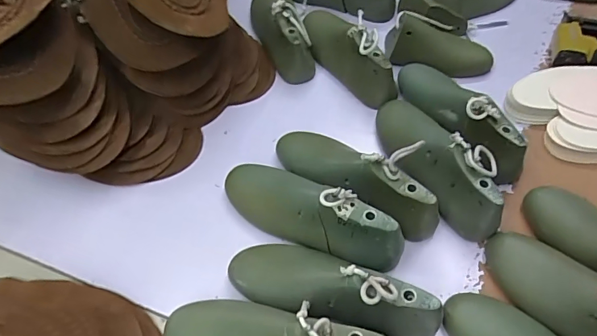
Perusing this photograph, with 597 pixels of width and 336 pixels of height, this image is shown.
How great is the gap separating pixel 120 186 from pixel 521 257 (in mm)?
545

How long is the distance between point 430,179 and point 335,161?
0.126 meters

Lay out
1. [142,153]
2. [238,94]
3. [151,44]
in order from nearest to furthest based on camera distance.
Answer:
[151,44] < [142,153] < [238,94]

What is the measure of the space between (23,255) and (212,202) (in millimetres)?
246

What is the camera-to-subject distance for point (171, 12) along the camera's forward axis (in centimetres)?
56.9

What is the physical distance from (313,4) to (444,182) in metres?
0.472

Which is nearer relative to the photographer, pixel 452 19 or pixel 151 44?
pixel 151 44

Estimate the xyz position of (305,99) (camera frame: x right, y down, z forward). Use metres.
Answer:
(0.016, -0.110, 0.708)

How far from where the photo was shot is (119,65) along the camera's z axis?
609 millimetres

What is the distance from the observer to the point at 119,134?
0.619m

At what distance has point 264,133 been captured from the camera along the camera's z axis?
2.205 feet

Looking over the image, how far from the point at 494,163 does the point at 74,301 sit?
1.676 ft

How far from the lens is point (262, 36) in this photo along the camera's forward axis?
2.556 feet

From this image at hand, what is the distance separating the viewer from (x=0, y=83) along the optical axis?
0.535 m

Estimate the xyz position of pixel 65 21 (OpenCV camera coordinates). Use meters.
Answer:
(-0.280, -0.177, 0.580)

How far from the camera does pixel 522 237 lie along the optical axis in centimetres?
48.6

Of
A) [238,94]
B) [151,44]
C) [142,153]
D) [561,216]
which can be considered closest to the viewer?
[561,216]

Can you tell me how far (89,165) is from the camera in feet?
1.995

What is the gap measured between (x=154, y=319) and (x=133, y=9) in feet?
1.228

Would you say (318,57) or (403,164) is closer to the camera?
(403,164)

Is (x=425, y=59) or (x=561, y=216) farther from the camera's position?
(x=425, y=59)

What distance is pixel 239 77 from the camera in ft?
2.344

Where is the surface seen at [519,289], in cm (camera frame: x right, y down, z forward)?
(25.6, 14.0, 45.2)
